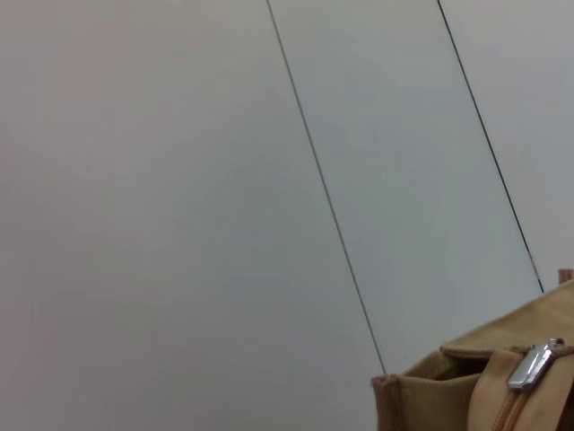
Q: How far apart are point (339,352) and point (161,417) in real space, point to point, in cm?
A: Looks like 19.0 centimeters.
Q: Work out how far point (176,414) is from the camera's viewpoint. Answer in cm.
A: Looks like 41.5 centimeters.
Q: camera to point (454,305) distance pls
Answer in cm.
A: The camera is 64.6 centimeters from point (454,305).
Q: Does point (366,163) appear deeper in the image than point (513,136)? (Y/N)
A: N
Q: depth check: point (161,417) beyond point (339,352)? (Y/N)
A: N
